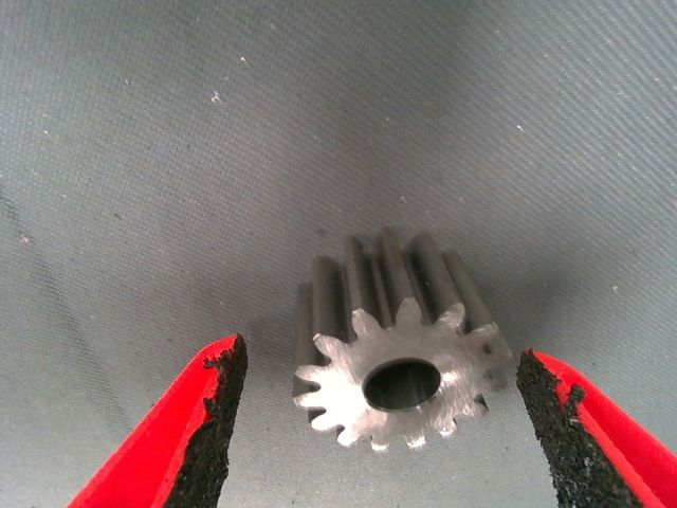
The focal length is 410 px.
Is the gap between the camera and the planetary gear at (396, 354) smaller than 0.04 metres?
no
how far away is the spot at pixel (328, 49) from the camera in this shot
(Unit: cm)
6.7 centimetres
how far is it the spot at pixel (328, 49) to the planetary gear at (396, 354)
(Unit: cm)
5.3 centimetres
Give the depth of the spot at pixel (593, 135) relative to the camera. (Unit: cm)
7.9 centimetres
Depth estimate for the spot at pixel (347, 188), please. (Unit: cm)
8.1 centimetres
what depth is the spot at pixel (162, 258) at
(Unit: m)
0.086 metres
